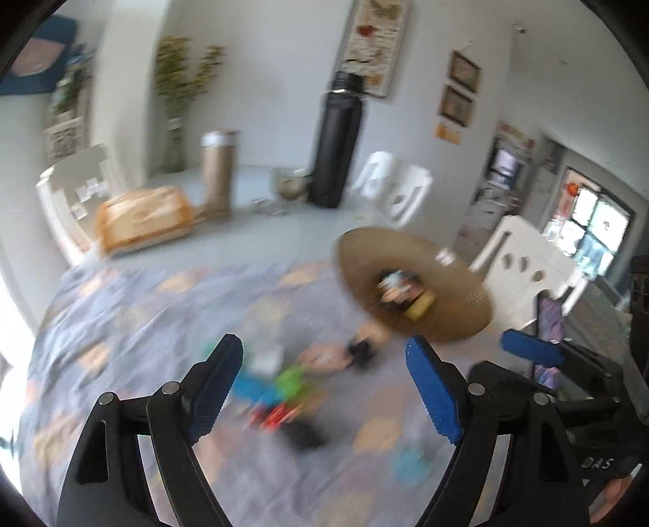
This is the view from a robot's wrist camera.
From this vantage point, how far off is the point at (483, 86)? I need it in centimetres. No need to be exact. That's 97 cm.
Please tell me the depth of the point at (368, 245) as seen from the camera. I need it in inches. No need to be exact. Close to 17 in.
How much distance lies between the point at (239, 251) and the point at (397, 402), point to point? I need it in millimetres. Roughly 346 mm.
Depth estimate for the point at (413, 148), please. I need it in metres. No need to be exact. It's 1.15 m away.
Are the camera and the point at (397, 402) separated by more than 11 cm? Yes.
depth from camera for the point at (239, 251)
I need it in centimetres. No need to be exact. Depth: 43 cm.
